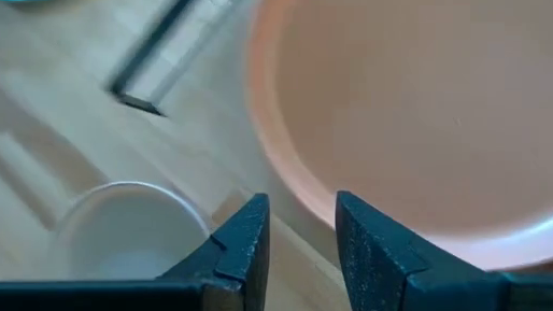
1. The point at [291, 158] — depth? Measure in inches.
7.1 inches
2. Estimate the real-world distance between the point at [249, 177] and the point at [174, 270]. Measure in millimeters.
277 millimeters
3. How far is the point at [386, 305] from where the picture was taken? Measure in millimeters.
69 millimeters
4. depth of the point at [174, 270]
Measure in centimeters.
6.1 centimeters
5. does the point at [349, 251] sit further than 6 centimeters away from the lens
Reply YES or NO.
YES
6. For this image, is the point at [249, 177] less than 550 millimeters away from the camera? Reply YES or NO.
YES
